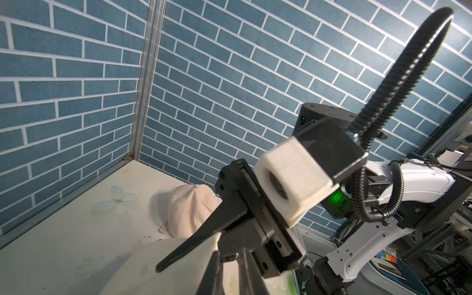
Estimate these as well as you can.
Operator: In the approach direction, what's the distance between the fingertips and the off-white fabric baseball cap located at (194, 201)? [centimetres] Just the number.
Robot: 33.0
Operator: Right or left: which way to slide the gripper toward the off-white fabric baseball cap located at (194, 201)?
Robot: left
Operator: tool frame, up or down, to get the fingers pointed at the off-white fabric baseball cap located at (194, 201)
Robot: down
